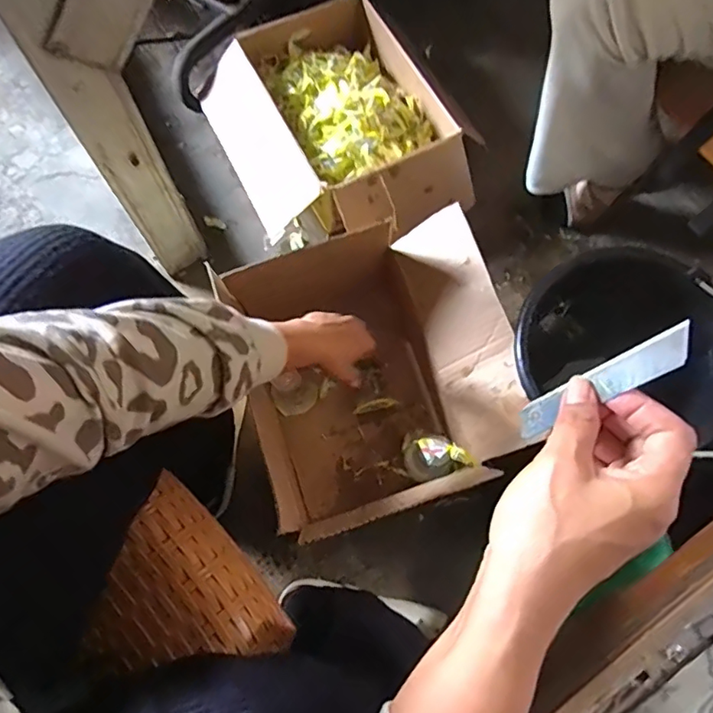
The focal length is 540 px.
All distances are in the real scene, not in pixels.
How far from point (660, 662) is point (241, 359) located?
45.1 cm

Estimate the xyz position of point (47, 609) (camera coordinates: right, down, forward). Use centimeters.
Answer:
(-35.2, 28.8, 61.4)

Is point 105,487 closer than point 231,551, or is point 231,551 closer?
point 231,551

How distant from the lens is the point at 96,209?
3.154 ft

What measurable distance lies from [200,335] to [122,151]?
376 mm

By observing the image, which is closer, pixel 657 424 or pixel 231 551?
pixel 657 424

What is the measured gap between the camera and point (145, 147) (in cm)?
65.6

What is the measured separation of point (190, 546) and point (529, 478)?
0.34 meters

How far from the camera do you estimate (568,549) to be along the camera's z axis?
23.7cm

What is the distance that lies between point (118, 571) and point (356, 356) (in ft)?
0.97

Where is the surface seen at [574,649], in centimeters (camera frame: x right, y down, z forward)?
(21.4, 28.7, 52.8)

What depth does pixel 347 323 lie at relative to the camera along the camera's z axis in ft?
1.86

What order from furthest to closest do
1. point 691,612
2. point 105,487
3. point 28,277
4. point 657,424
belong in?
point 105,487 > point 691,612 > point 28,277 > point 657,424

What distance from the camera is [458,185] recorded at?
868 millimetres

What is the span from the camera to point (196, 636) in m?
0.45

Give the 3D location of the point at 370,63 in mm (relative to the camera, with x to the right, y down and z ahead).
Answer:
(25, -519, 954)

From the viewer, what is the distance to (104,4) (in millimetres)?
481

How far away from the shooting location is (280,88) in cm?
91.7

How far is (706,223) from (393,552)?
2.016ft

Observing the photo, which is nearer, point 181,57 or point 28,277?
point 28,277

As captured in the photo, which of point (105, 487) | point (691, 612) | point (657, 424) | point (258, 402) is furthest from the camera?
point (258, 402)

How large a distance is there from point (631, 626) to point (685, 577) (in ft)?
0.26

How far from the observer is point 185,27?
1024mm
